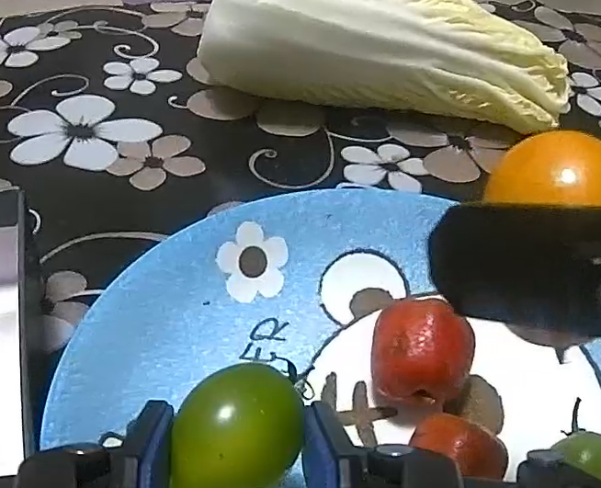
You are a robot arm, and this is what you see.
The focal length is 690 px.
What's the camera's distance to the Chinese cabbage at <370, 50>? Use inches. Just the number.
13.0
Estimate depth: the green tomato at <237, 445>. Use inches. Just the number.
5.5
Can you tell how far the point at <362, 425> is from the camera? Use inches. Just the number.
8.4
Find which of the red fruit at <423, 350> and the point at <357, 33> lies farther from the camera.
point at <357, 33>
